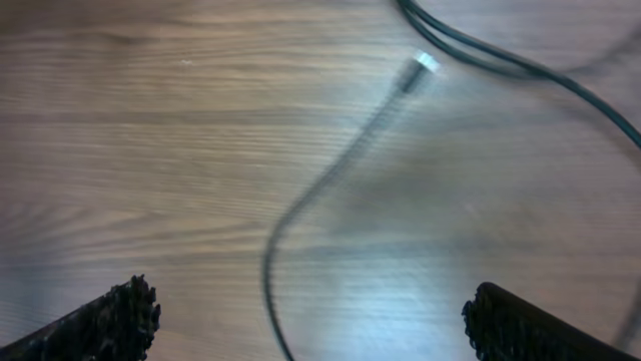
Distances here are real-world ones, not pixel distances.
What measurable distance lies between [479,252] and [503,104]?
10.1 centimetres

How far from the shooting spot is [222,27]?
9.68 inches

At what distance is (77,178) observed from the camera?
0.312 m

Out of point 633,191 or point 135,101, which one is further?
point 135,101

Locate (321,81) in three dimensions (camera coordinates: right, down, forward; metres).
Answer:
(0.003, -0.070, 0.234)

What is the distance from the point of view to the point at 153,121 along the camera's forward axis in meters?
0.277

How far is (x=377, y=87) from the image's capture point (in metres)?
0.224

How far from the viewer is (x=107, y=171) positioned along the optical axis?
0.985 feet

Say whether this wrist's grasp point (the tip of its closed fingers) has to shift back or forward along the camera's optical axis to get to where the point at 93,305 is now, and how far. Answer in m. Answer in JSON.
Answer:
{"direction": "back", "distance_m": 0.022}

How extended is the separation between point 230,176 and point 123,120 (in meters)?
0.113

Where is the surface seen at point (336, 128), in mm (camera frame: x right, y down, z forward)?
(14, -37, 237)

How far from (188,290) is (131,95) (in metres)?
0.181

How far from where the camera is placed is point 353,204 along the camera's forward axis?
0.800 feet

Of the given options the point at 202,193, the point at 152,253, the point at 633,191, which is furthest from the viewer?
the point at 152,253

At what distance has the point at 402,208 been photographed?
9.24 inches

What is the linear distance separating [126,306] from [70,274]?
1.120 feet

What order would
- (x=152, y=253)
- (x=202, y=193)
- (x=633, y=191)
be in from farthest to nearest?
(x=152, y=253)
(x=202, y=193)
(x=633, y=191)

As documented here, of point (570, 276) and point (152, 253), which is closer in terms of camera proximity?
point (570, 276)

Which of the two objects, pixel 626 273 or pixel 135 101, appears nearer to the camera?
pixel 626 273

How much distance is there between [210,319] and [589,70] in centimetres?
34.2

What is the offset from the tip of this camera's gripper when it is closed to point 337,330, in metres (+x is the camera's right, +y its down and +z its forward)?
(0.016, 0.090, 0.172)

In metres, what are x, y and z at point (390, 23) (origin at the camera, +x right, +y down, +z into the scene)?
(0.048, -0.103, 0.215)

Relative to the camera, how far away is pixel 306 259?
0.262 meters

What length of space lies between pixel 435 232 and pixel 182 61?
9.25 inches

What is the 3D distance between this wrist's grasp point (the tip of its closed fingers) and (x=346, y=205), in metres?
0.153

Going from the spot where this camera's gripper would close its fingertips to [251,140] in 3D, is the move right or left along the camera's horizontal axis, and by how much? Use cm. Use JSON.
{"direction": "left", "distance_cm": 5.1}

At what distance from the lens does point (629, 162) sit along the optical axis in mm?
194
